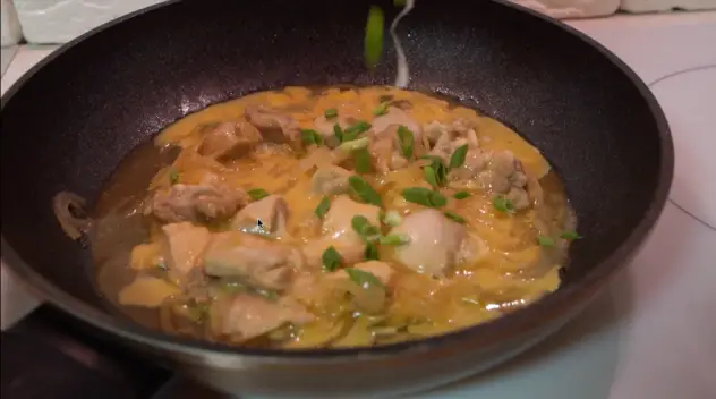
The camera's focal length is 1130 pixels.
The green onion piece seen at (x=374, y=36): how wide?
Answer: 0.8 cm
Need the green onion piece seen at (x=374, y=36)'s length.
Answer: 2.8 cm
